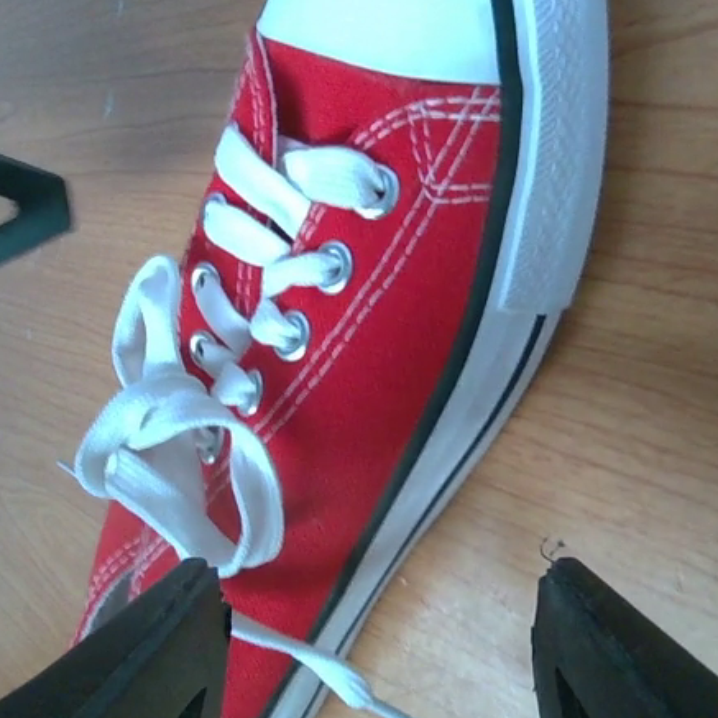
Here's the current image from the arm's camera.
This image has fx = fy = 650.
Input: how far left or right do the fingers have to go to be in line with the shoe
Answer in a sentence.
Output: To be in line with the shoe, the fingertips should slide 0.7 centimeters to the left.
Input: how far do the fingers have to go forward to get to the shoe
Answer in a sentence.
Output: The approach-axis offset between the TCP and the shoe is 4.0 centimeters.
